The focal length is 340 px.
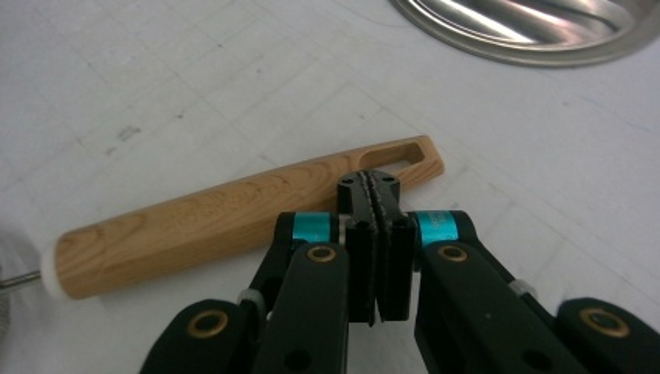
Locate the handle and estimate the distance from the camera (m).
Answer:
(217, 214), 0.105 m

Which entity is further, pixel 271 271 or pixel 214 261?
pixel 214 261

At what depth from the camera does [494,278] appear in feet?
0.20

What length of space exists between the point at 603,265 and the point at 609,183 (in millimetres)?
33

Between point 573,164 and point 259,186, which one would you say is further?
point 573,164

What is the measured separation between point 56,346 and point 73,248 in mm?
35

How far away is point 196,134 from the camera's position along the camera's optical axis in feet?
0.44

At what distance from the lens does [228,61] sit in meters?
0.15

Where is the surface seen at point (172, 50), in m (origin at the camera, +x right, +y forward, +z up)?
(-0.073, 0.156, 0.063)

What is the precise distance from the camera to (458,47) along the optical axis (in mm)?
152

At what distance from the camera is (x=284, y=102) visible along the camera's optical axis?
141 mm

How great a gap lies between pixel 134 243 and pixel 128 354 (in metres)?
0.04

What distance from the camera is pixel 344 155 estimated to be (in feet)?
0.35

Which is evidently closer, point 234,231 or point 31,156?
point 234,231

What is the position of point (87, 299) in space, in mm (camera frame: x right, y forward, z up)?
(-79, 110, -37)

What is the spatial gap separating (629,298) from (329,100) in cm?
12.4

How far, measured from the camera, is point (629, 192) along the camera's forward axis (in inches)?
4.75

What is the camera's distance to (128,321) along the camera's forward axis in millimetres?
107
